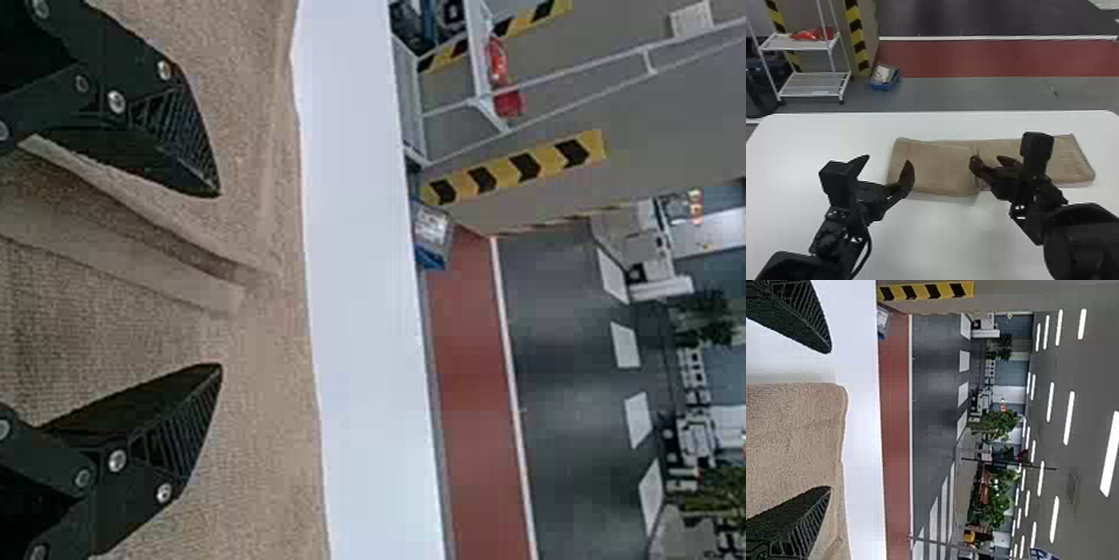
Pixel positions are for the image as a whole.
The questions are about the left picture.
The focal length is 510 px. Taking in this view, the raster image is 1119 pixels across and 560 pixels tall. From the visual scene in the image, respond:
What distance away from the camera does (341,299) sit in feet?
1.153

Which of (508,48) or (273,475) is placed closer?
(273,475)

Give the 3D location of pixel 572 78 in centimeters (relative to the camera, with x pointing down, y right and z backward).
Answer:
(-78.7, 77.8, -192.0)

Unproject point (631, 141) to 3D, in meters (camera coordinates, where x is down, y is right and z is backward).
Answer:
(-0.512, 0.951, -1.803)

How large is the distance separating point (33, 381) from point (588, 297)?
558.0 centimetres

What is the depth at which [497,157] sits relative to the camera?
6.773ft

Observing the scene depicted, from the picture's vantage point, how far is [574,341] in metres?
4.439

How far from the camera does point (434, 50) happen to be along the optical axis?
2.315 meters

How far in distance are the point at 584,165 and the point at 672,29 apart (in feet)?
1.791

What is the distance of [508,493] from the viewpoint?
8.887ft

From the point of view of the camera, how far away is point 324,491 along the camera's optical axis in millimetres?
307

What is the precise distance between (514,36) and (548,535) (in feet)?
9.351

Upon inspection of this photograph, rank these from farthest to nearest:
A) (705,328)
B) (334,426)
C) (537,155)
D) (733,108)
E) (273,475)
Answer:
(705,328), (537,155), (733,108), (334,426), (273,475)

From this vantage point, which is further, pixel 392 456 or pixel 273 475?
pixel 392 456

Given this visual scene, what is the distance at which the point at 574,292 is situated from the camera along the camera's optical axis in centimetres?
473.1

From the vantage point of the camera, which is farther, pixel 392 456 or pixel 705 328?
pixel 705 328

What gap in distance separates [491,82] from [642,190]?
0.974 m

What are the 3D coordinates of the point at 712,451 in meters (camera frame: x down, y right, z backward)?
(2.724, 5.380, -7.660)

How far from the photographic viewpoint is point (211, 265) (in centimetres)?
25.0

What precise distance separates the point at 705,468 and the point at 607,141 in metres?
7.921

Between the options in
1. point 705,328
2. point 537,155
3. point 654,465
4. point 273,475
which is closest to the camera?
point 273,475

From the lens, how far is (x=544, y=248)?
4.195m

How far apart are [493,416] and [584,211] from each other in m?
1.187
